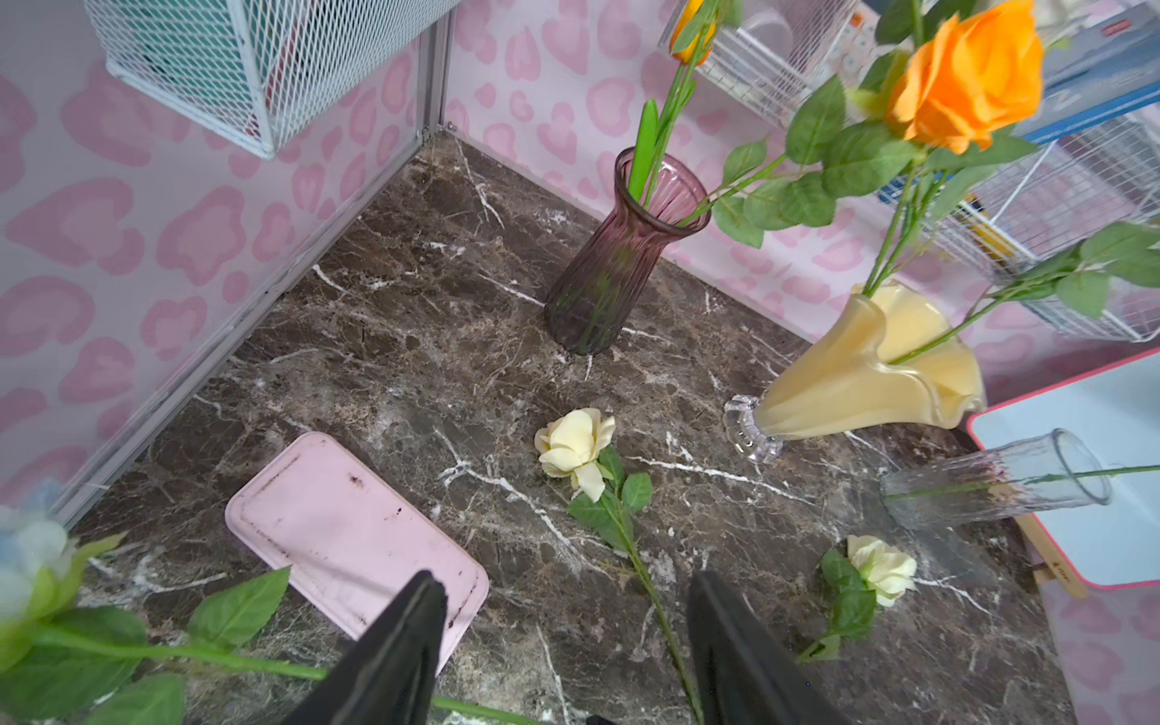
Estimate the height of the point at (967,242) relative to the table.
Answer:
Its height is 0.263 metres.
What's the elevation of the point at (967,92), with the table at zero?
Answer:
Its height is 0.374 metres.
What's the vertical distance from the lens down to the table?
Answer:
It's 0.414 metres up.
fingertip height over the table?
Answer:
The tips are 0.313 metres up.
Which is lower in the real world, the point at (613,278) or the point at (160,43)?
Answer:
The point at (613,278) is lower.
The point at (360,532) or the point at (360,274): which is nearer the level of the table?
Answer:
The point at (360,274) is lower.
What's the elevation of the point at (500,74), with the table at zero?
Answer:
It's 0.090 metres up.
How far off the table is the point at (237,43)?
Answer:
It's 0.274 metres up.
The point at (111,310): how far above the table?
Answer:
It's 0.050 metres up.
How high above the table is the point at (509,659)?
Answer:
Its height is 0.000 metres.
